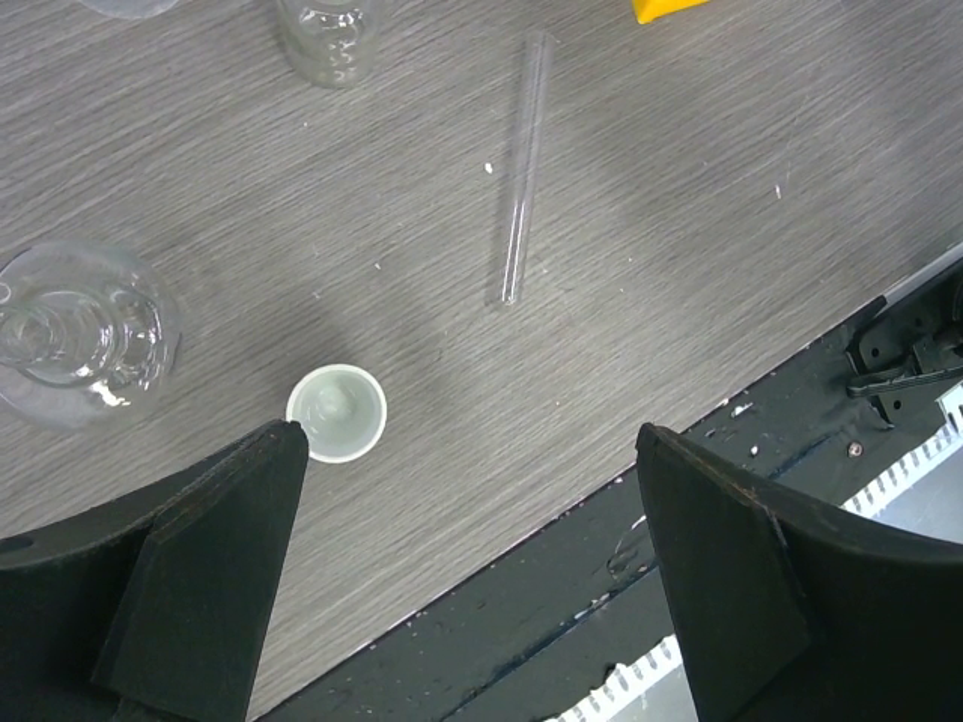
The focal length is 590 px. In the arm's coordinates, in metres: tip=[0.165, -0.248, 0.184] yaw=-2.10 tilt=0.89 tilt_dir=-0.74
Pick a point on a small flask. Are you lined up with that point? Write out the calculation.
Small flask: at (328, 36)
Going straight down, the gripper lands at: (392, 392)
Offset right in the image ≈ -0.034 m
Offset up in the image ≈ 0.157 m
Image right, in the arm's axes = (cos(yaw), sin(yaw)) = (cos(-2.10), sin(-2.10)) = (-0.505, -0.863)
Image up, in the arm's axes = (-sin(yaw), cos(yaw)) = (0.863, -0.505)
Move = offset right · image right + offset up · image up = -0.034 · (-0.505, -0.863) + 0.157 · (0.863, -0.505) = (0.153, -0.050) m
Target = tip + move = (0.165, -0.248) + (0.153, -0.050) = (0.318, -0.298) m
Distance to move = √(0.153² + (-0.050)²) = 0.161 m
Lined up (within 0.02 m)? 0.161 ≥ 0.02, so no
